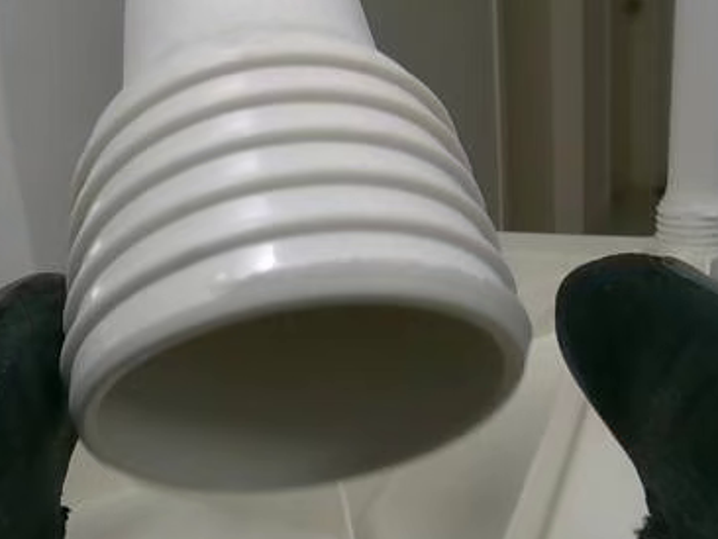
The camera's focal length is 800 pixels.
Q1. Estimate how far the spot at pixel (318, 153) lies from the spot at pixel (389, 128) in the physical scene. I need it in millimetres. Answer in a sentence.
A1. The spot at pixel (389, 128) and the spot at pixel (318, 153) are 8 millimetres apart.

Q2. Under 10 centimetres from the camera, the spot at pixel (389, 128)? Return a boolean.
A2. true

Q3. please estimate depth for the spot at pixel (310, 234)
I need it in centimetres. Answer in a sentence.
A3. The camera sees the spot at pixel (310, 234) at a depth of 6.5 centimetres.

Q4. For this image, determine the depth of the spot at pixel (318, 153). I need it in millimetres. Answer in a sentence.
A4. The spot at pixel (318, 153) is at a depth of 70 millimetres.

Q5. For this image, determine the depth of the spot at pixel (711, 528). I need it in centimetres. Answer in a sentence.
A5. The estimated depth of the spot at pixel (711, 528) from the camera is 7.7 centimetres.

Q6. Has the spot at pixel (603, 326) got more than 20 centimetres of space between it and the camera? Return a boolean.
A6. false

